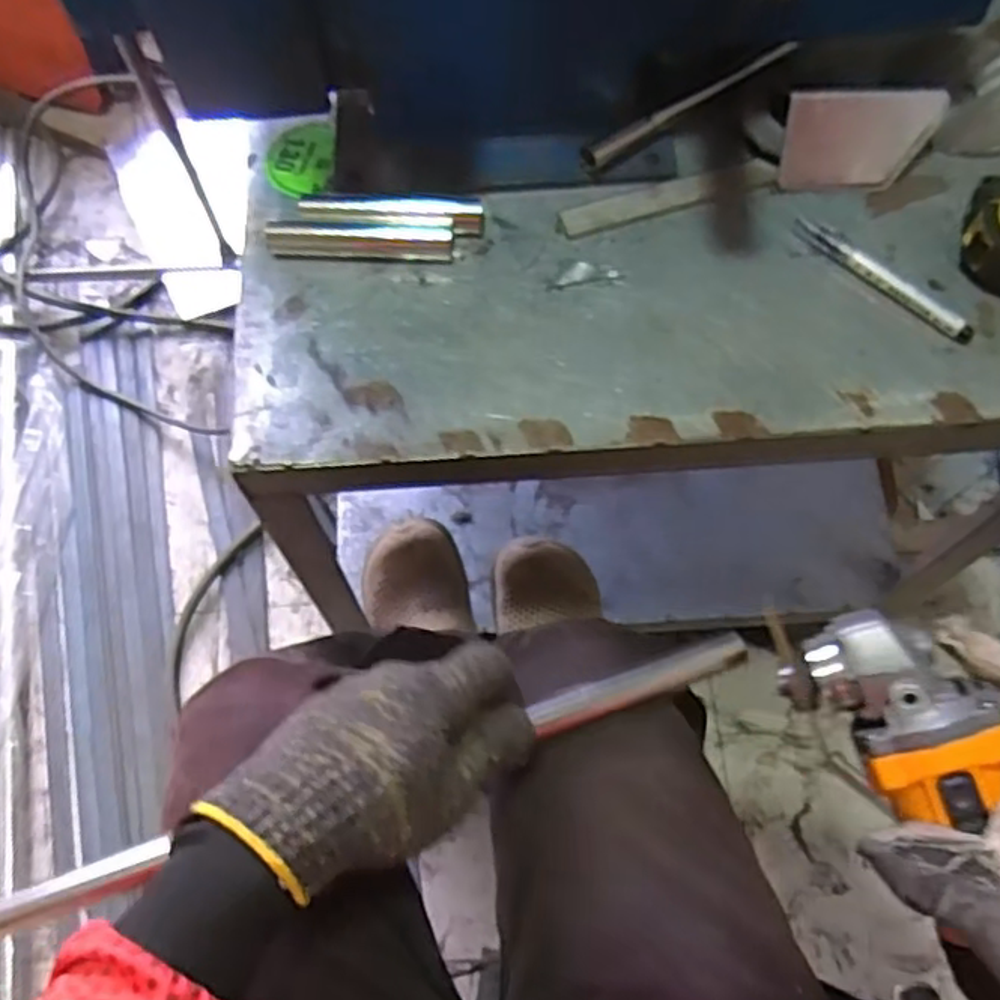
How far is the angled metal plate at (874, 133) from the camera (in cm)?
58.4
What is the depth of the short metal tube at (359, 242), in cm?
59.2
